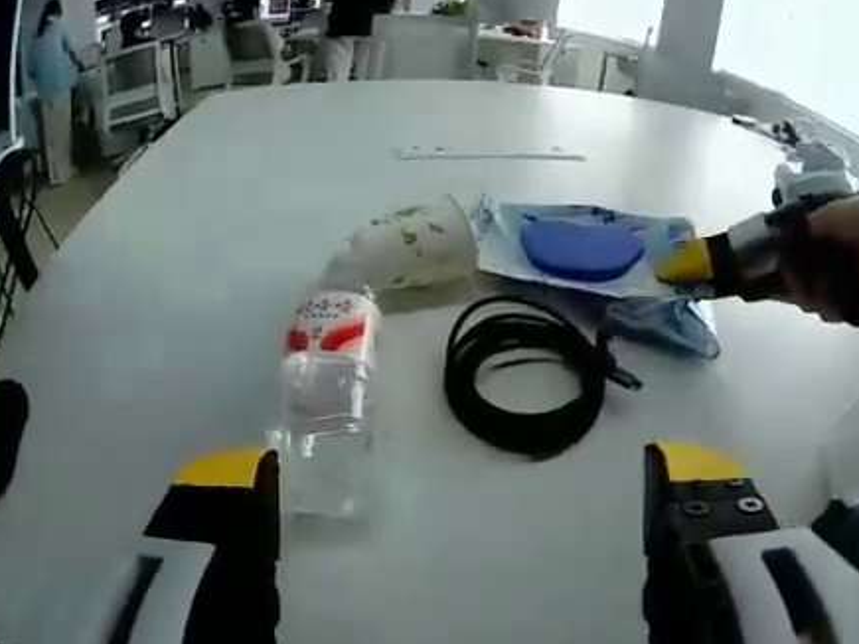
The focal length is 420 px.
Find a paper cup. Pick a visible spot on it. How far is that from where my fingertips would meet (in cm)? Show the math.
Where the fingertips would meet: pixel (454, 429), depth ≈ 12.4 cm
Paper cup: pixel (411, 247), depth ≈ 29.4 cm
Forward = object depth - fingertip depth = 29.4 - 12.4 = 17.0 cm
Right of the fingertips ≈ -3.3 cm
Down from the fingertips ≈ -6.5 cm
Total distance = √(forward² + right² + down²) = √(17.0² + (-3.3)² + (-6.5)²) = 18.5 cm
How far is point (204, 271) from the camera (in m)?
0.322
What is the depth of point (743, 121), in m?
1.313
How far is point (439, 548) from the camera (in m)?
0.170
